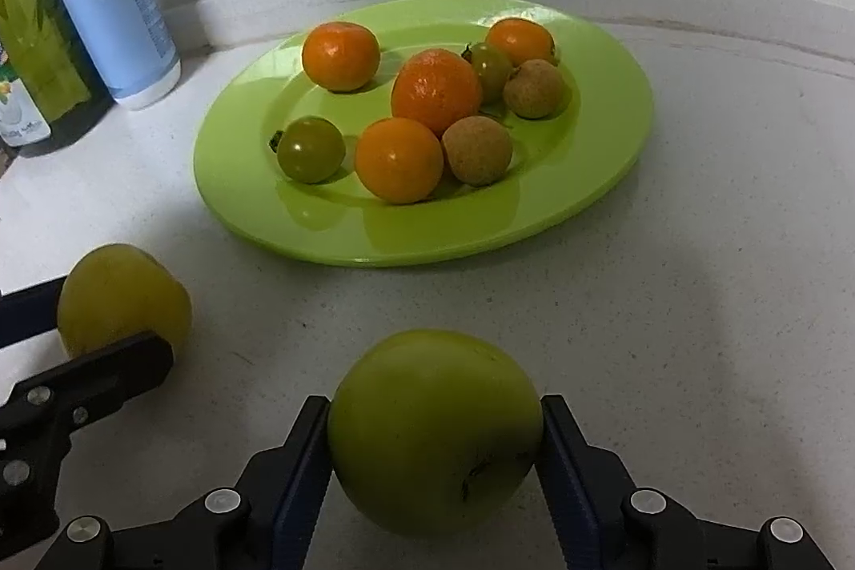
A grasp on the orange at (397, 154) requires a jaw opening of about 1.3 inches.
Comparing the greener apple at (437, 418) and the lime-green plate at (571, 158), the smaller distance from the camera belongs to the greener apple.
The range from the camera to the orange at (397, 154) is 6.7 inches.
